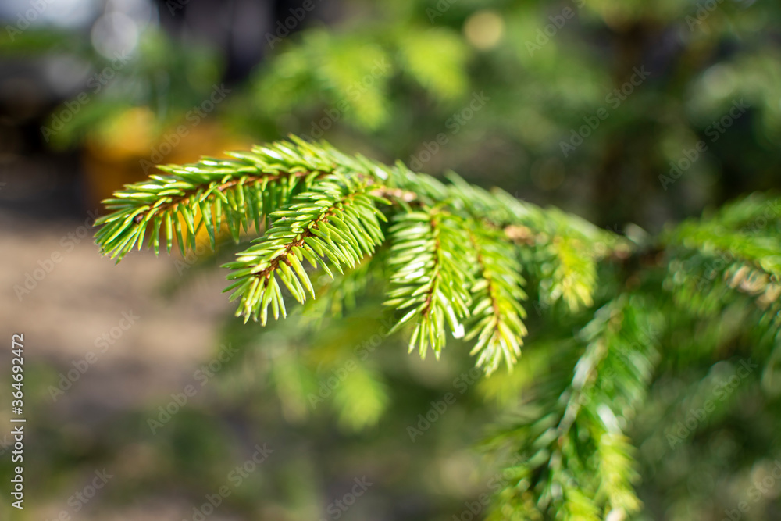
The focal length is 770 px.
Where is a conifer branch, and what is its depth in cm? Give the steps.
Pixel: (308, 238)
Endpoints: (231, 299), (370, 185)
Span in pixels = √((370 − 231)² + (299 − 185)²) = 180 px
Physical span ≈ 7.0 cm
Distance = focal length × physical span / span in pixels = 770 × 7.0 / 180 = 29.9 cm
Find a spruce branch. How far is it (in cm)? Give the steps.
Pixel: (345, 230)
Endpoints: (115, 195), (591, 277)
Span in pixels = √((591 − 115)² + (277 − 195)²) = 483 px
Physical span ≈ 20.0 cm
Distance = focal length × physical span / span in pixels = 770 × 20.0 / 483 = 31.9 cm
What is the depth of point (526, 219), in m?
0.348
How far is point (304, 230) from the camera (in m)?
0.298
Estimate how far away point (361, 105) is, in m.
0.437
